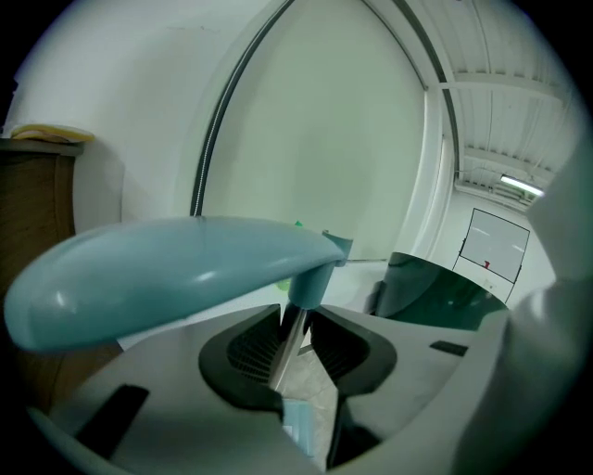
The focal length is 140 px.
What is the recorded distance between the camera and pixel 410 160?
91.8 centimetres

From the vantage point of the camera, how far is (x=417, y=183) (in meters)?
1.088

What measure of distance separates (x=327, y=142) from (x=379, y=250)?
0.949m

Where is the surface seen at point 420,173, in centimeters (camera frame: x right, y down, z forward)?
(124.5, -63.2, 105.6)

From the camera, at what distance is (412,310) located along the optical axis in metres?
0.510

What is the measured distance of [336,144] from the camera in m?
0.534

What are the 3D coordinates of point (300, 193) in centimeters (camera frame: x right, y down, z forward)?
(1.9, -16.9, 54.2)

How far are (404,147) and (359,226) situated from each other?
30.47 inches

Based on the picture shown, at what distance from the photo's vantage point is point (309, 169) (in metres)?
0.520

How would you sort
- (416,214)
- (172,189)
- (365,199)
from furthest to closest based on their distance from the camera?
(416,214) > (365,199) > (172,189)

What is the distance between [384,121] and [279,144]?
74.1cm

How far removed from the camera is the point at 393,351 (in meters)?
0.043

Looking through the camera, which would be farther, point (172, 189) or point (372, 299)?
point (372, 299)

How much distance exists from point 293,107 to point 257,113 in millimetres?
138

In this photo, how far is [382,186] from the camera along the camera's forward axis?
80.6 cm

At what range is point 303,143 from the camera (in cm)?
46.5

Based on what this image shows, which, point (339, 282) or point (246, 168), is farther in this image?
point (339, 282)
